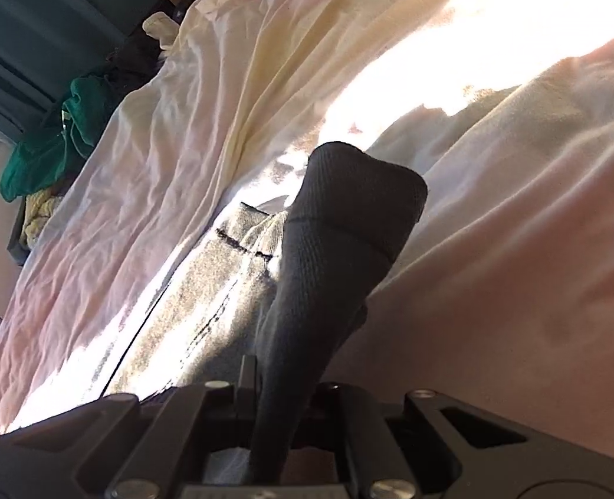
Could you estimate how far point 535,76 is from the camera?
0.203m

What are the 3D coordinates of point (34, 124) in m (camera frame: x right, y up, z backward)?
(-1.042, 0.498, -1.415)

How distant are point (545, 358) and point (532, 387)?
0.038 feet

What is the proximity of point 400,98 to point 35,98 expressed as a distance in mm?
1644

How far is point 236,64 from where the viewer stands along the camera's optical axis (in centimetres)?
48.8

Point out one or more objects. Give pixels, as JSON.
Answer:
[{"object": "garment", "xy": [341, 237]}]

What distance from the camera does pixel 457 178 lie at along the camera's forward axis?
0.673 feet

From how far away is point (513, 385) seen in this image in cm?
14.3

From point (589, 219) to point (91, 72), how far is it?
1.482 metres

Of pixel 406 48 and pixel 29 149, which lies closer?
pixel 406 48

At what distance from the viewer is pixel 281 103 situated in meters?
0.384

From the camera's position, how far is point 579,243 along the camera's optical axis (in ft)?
0.492

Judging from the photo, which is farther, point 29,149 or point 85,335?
point 29,149

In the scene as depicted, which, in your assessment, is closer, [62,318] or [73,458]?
[73,458]

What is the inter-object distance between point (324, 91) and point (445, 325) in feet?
0.785

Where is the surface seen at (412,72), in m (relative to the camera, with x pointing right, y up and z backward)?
(0.074, 0.121, -0.278)

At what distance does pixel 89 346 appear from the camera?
0.391 meters

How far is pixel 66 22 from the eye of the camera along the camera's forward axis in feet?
4.522
